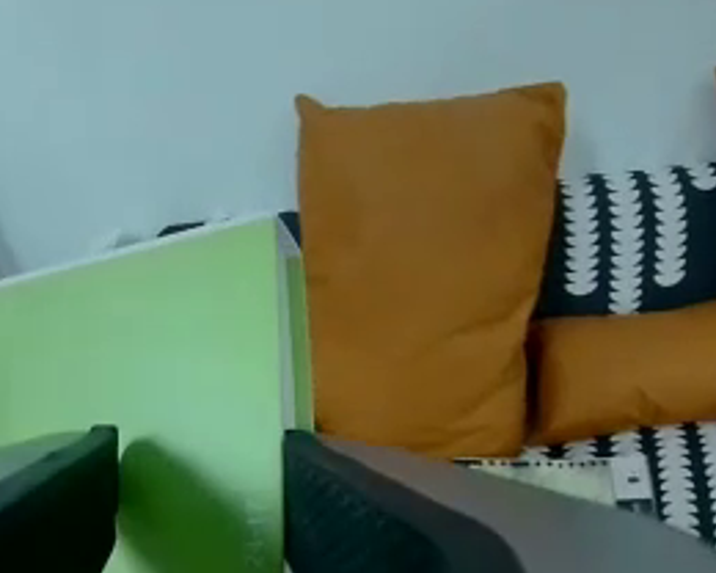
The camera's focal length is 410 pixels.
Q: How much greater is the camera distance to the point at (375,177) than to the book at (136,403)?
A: ~43.4 cm
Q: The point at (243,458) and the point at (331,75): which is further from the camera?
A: The point at (331,75)
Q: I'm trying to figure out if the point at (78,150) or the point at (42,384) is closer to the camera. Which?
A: The point at (42,384)
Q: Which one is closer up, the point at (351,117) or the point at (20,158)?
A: The point at (351,117)
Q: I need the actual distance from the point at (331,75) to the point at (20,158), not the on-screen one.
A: ~94.5 cm
